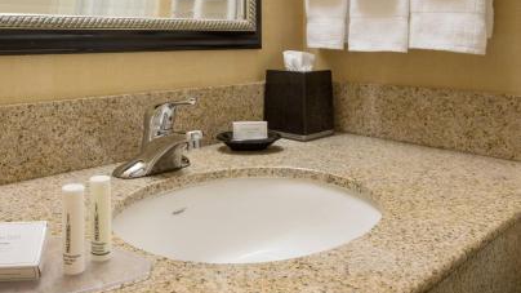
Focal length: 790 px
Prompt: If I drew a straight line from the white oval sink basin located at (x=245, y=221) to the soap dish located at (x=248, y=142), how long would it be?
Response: The distance is about 0.16 m.

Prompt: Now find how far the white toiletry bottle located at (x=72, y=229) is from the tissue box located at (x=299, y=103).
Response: About 0.71 m.

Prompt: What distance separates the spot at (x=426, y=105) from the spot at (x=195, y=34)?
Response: ~0.47 m

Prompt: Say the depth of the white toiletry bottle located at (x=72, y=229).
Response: Approximately 0.97 m.

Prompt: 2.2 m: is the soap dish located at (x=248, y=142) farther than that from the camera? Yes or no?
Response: No.

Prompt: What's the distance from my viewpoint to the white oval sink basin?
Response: Roughly 1.37 m.

